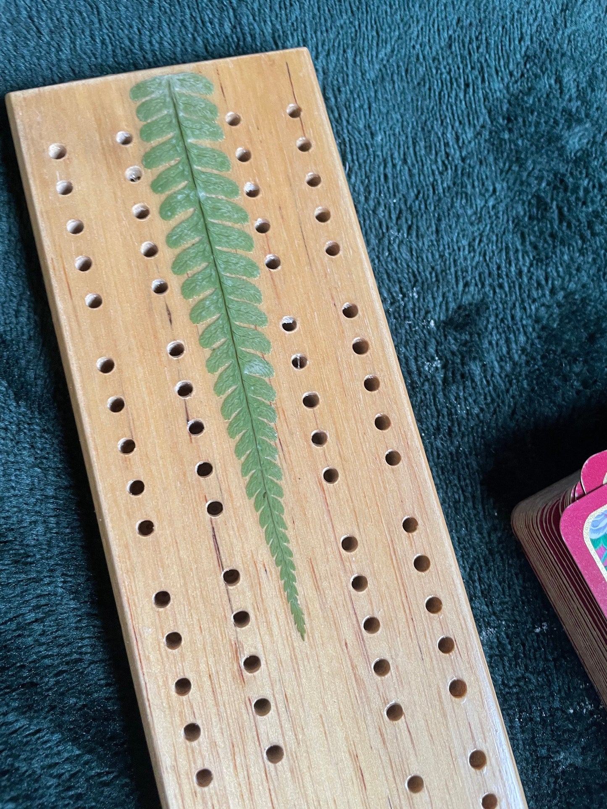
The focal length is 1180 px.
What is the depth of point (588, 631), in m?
0.284
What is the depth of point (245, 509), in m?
0.268
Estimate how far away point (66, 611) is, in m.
0.276
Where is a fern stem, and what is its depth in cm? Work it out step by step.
Location: (252, 421)
Edges: (166, 77), (304, 635)
Apparent size = √((304 − 166)² + (635 − 77)²) = 575 px
True size ≈ 13.0 cm
Distance from the camera = focal length × true size / apparent size = 1180 × 13.0 / 575 = 26.7 cm
